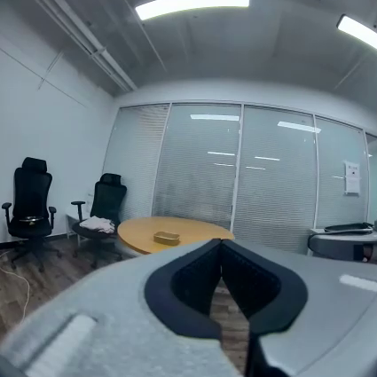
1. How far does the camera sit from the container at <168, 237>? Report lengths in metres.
0.96 metres.
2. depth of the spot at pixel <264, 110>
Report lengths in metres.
1.48 metres.
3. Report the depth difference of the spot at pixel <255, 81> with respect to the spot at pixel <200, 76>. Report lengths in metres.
-0.28 metres.
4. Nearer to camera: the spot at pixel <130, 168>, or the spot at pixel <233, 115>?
The spot at pixel <233, 115>.
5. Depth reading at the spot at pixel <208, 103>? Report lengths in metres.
1.73 metres.
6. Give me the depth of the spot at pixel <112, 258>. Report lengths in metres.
1.72 metres.
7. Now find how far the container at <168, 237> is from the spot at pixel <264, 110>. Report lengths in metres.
1.95 metres.
